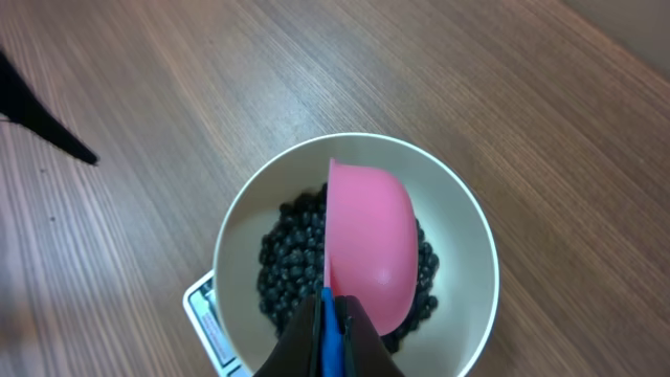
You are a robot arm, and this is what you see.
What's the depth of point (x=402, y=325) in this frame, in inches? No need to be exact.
9

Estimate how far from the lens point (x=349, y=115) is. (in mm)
344

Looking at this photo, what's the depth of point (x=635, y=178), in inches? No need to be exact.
11

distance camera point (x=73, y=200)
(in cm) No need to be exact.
36

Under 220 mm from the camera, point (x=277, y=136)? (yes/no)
no

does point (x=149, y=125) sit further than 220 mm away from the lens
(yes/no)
yes

